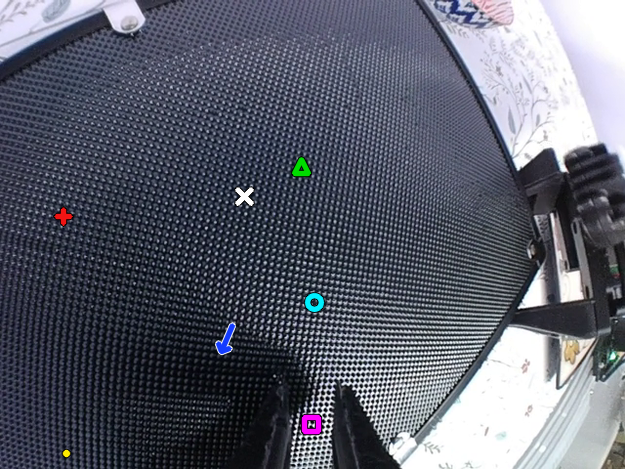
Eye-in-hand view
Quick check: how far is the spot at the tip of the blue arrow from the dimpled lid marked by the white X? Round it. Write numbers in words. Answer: five centimetres
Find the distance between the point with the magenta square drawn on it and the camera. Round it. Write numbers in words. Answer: ten centimetres
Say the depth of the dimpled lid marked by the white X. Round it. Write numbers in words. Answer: ten centimetres
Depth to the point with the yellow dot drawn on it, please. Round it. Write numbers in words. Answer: six centimetres
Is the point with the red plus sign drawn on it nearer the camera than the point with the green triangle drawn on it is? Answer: yep
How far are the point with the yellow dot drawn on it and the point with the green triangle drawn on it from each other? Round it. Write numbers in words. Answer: twelve centimetres
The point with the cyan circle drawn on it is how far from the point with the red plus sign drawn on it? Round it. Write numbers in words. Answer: eight centimetres
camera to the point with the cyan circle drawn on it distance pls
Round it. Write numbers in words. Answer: ten centimetres
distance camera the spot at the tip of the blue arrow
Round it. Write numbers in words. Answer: nine centimetres
